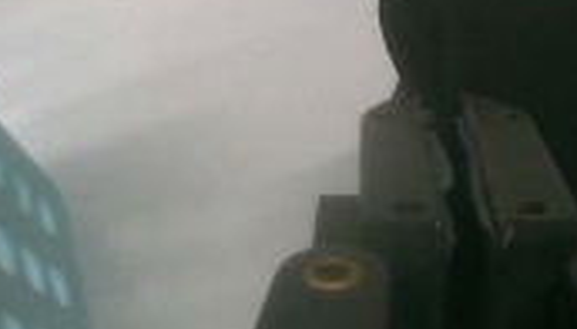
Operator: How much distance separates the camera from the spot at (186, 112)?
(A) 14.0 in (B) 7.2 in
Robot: (B) 7.2 in
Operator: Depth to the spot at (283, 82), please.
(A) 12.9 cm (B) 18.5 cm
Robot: (B) 18.5 cm
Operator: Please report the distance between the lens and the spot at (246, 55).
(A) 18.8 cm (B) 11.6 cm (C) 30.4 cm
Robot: (A) 18.8 cm
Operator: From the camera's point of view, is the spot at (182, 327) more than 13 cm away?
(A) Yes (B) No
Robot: (A) Yes
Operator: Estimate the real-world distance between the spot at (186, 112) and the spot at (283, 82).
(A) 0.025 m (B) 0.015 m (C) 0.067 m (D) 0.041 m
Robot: (A) 0.025 m
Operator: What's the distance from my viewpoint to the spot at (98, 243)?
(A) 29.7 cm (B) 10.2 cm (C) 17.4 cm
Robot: (C) 17.4 cm
